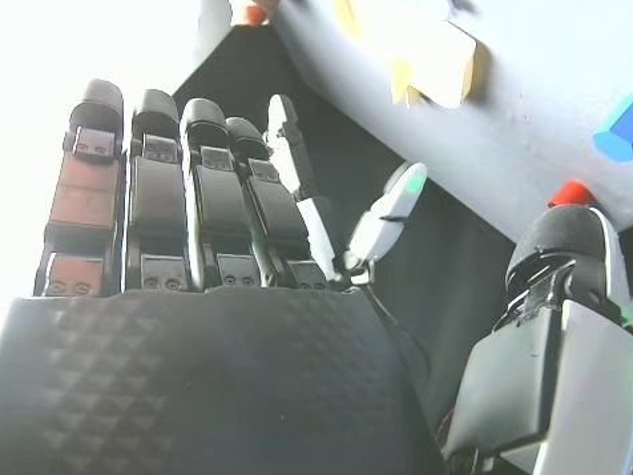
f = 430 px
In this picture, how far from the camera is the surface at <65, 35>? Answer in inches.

22.2 inches

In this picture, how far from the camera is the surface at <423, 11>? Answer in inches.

16.0 inches

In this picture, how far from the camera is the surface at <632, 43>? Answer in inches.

11.1 inches

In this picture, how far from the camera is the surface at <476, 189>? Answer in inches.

28.9 inches

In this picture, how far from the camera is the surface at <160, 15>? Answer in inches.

24.9 inches

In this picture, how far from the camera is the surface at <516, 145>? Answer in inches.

20.2 inches

